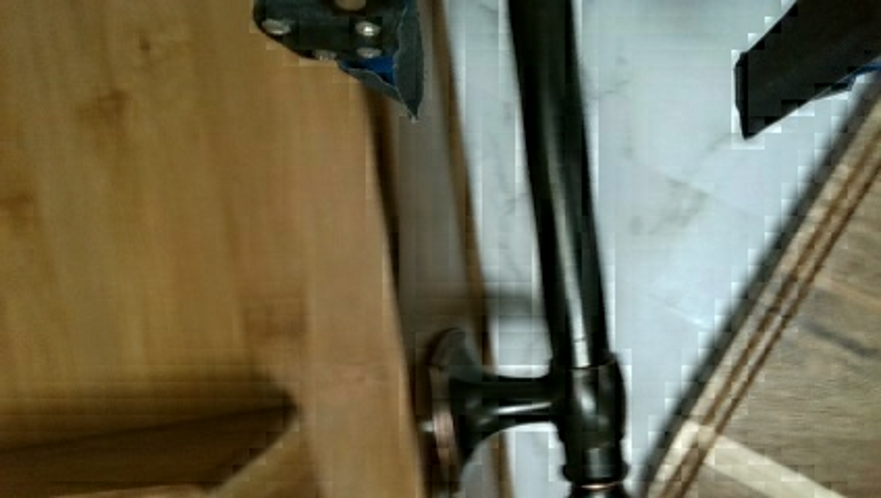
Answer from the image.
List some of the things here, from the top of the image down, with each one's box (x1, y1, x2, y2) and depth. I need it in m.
- wooden cabinet door: [0, 0, 422, 496]; 0.193 m
- dark metal door handle: [430, 0, 628, 496]; 0.213 m

